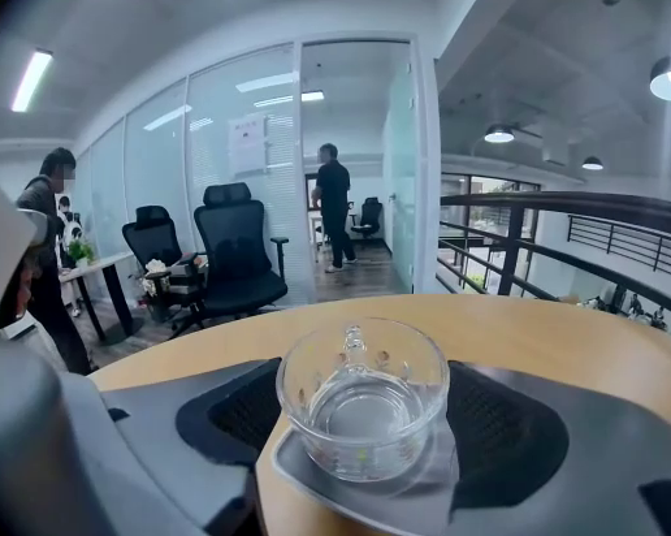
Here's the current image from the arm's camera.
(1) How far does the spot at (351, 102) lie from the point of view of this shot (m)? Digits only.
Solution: 3.284
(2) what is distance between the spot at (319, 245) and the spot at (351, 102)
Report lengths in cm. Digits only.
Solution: 303.9
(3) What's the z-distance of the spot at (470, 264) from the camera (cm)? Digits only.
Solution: 410.1
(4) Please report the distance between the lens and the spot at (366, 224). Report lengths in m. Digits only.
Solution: 4.189
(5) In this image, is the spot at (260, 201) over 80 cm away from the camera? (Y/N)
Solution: Y
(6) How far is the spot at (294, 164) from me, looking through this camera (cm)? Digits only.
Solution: 137.3
